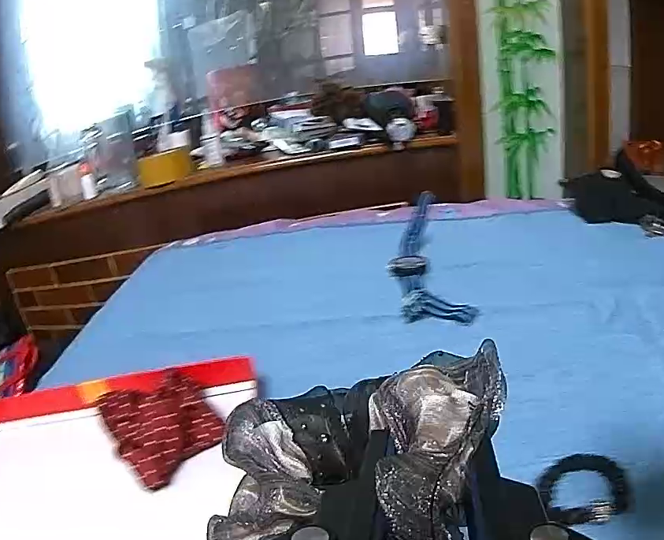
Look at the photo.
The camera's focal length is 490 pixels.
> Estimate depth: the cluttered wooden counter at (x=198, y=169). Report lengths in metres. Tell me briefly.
The camera is separated from the cluttered wooden counter at (x=198, y=169) by 0.890 metres.
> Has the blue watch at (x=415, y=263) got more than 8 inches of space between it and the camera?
Yes.
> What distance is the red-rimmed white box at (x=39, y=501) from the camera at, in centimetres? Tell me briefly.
Measured from the camera, the red-rimmed white box at (x=39, y=501) is 26.1 centimetres away.
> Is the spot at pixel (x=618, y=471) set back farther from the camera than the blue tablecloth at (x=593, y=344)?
No.
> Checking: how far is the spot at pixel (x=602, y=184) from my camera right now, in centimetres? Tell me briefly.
The spot at pixel (x=602, y=184) lies at roughly 60.1 centimetres from the camera.
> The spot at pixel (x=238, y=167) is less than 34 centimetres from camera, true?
No.
